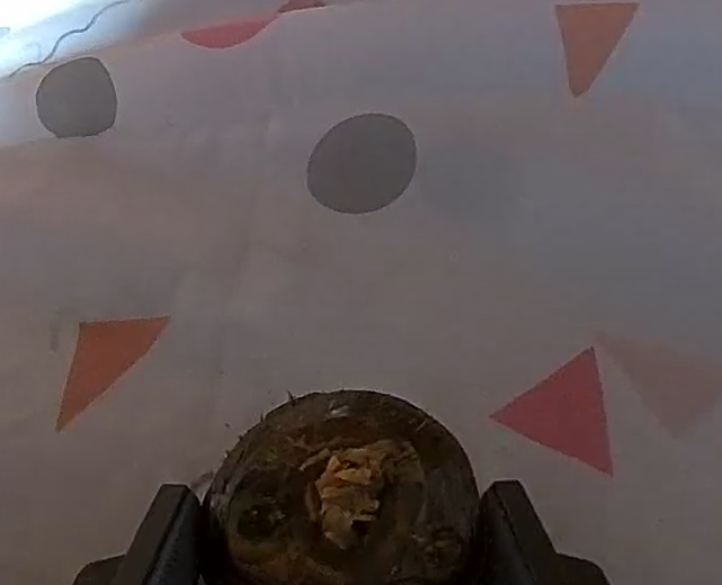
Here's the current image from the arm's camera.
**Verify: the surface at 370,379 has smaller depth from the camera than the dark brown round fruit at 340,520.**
No.

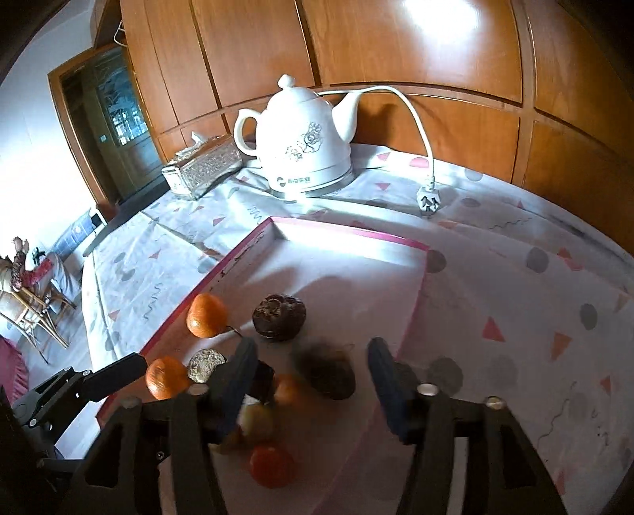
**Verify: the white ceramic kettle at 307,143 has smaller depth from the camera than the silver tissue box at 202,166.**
Yes.

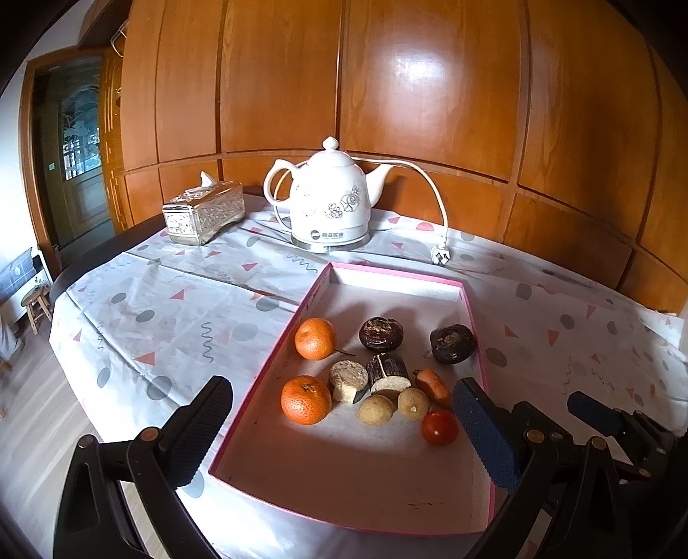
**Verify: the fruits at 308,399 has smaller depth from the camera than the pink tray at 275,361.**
Yes.

